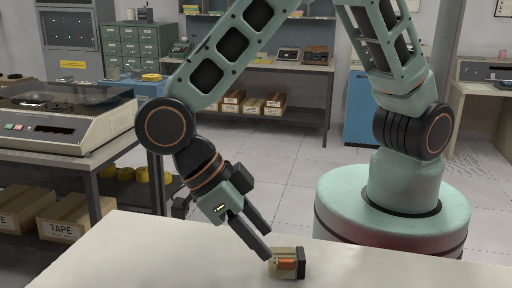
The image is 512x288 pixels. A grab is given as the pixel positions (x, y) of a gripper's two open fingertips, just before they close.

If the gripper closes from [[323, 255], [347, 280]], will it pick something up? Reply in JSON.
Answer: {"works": false, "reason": "misses"}

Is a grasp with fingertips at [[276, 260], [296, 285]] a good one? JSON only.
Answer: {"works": false, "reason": "slips"}

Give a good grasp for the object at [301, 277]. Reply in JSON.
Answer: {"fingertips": [[288, 268], [311, 268]]}

